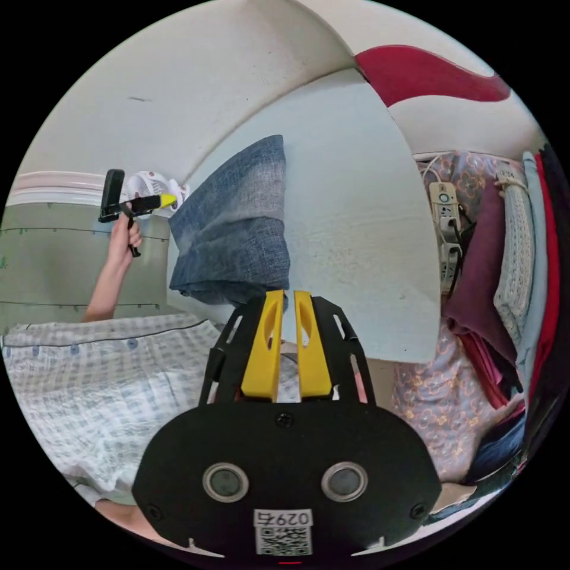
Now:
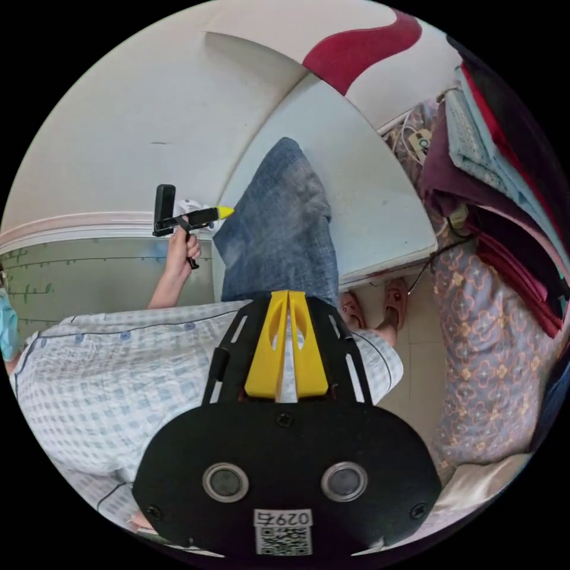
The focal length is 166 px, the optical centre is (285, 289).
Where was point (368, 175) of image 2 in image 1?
[398, 252]
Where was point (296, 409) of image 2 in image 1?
on the gripper
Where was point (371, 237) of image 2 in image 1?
[373, 329]
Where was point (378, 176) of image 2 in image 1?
[410, 261]
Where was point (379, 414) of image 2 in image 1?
on the gripper
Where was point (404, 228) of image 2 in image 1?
[411, 337]
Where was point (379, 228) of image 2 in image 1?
[385, 323]
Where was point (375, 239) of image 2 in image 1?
[376, 333]
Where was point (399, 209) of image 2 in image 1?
[416, 314]
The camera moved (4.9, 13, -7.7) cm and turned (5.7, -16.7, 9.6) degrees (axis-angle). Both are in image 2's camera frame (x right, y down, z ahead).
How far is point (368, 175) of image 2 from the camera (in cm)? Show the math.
In image 1: (398, 252)
Lens distortion: too large to triangulate
Depth by eye ≈ 22.0 cm
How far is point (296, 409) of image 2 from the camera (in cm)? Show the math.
In image 1: it moves with the camera, so can't triangulate
Depth by eye ≈ 4.7 cm
